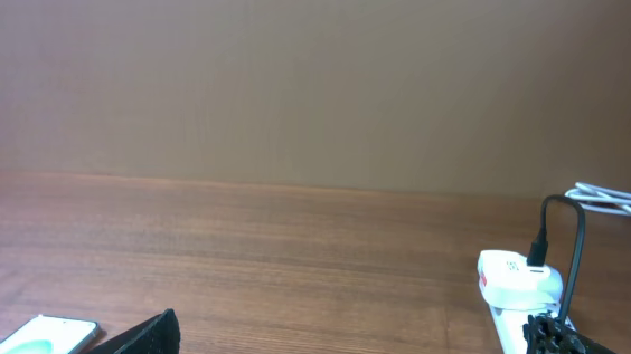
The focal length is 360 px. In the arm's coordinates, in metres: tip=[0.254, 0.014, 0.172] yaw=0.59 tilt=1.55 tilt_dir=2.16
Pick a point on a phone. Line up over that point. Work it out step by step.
Phone: pixel (50, 338)
Going straight down, the gripper lands: below the picture
Gap right in the picture ≈ -0.262 m
Gap up in the picture ≈ 0.159 m
Picture right, in the arm's axes = (cos(yaw), sin(yaw)) = (cos(0.59), sin(0.59)) = (0.831, 0.556)
Picture up, in the arm's axes = (-sin(yaw), cos(yaw)) = (-0.556, 0.831)
Move = gap right * picture right + gap up * picture up = -0.262 * (0.831, 0.556) + 0.159 * (-0.556, 0.831) = (-0.306, -0.014) m
Goal = tip + move = (0.254, 0.014) + (-0.306, -0.014) = (-0.052, 0.000) m
Distance to move = sqrt((-0.306)^2 + (-0.014)^2) = 0.306 m
Lined up already (within 0.02 m)? 0.306 >= 0.02, so no
